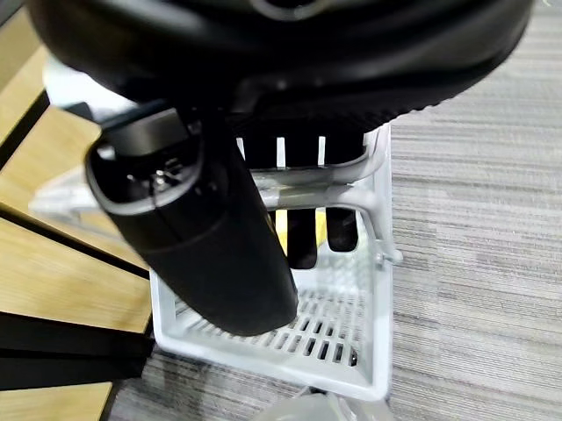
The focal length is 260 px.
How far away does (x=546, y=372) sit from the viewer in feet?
1.50

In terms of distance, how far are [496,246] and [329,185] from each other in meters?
0.65

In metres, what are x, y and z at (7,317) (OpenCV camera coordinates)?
(-0.348, 0.125, 0.332)

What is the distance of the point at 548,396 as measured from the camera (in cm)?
44.4

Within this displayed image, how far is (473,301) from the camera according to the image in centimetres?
53.3

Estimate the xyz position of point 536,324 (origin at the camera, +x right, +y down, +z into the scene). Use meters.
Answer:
(0.480, 0.196, 0.491)

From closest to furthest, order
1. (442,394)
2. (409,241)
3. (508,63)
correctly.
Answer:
(442,394) < (409,241) < (508,63)

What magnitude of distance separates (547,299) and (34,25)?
0.74 metres

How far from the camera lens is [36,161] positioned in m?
0.34

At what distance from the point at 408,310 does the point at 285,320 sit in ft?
1.82

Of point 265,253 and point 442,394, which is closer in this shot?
point 265,253

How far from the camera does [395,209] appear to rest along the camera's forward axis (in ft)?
2.14

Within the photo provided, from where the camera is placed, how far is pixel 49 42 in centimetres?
4.7

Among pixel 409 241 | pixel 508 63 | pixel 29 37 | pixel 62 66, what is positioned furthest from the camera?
pixel 508 63

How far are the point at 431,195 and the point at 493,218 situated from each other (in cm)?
13.3

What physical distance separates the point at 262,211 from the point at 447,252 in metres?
0.64

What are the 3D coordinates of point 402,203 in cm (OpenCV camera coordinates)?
(30.2, -4.0, 65.6)

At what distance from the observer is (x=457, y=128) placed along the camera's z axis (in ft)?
2.33

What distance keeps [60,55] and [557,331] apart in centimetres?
73.5

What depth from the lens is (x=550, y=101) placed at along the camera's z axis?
2.208 feet

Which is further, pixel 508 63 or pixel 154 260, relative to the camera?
pixel 508 63

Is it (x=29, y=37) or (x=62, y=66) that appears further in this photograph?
(x=29, y=37)

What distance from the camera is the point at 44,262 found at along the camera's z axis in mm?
362
